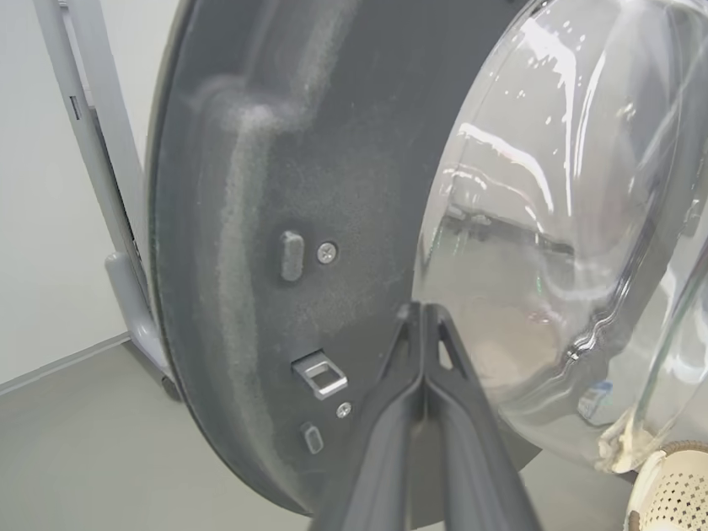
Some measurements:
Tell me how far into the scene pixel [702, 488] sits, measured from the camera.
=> 40.9 cm
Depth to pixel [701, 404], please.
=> 39.9 cm
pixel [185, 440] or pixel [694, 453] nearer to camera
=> pixel [694, 453]
